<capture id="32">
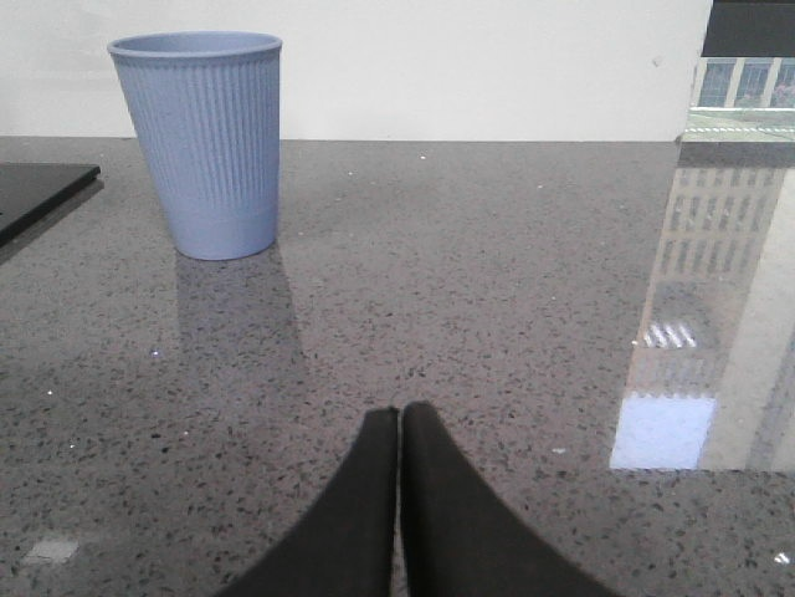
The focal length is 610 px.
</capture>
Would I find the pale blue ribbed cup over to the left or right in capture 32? Left.
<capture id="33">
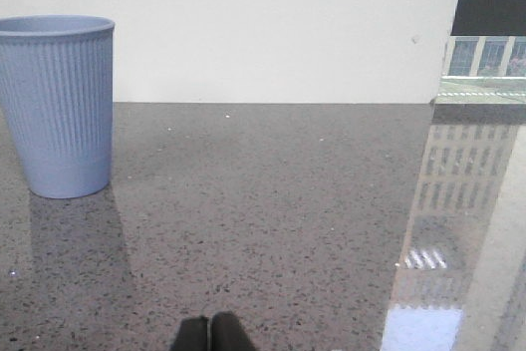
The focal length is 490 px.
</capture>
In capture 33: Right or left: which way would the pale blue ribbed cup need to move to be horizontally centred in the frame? Right.
